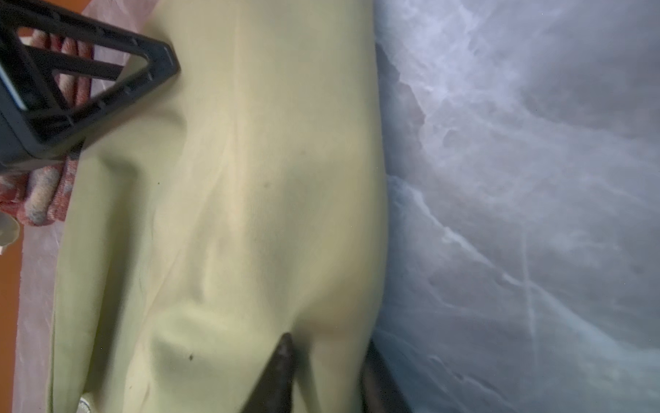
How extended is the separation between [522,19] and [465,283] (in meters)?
0.09

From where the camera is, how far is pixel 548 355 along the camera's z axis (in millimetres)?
75

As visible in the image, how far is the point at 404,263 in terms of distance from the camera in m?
0.10

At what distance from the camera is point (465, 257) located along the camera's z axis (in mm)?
87

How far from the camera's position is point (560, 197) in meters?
0.08

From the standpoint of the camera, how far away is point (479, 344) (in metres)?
0.08

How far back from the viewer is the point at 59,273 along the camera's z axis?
159mm

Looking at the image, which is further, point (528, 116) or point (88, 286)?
point (88, 286)

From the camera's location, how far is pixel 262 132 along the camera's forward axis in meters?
0.10

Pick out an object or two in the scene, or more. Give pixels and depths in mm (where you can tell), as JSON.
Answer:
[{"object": "olive green skirt", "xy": [248, 182]}, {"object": "plaid skirt", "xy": [46, 196], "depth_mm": 257}]

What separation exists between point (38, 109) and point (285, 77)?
10.9 cm

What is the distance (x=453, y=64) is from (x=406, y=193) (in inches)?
1.88

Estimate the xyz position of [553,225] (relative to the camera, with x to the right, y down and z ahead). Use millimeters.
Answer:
(68, 5, 76)

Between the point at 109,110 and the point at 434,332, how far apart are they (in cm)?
17.4

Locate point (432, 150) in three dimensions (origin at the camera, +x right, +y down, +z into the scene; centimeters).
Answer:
(3.9, -2.0, 9.4)

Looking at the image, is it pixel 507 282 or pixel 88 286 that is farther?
pixel 88 286

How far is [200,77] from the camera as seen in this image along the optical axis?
13.2cm

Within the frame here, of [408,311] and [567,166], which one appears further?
[408,311]
